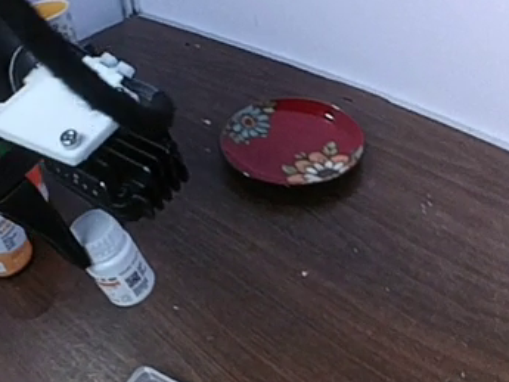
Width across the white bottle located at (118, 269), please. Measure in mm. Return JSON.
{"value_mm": 31}
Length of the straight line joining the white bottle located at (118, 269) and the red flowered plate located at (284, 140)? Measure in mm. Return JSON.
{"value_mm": 320}
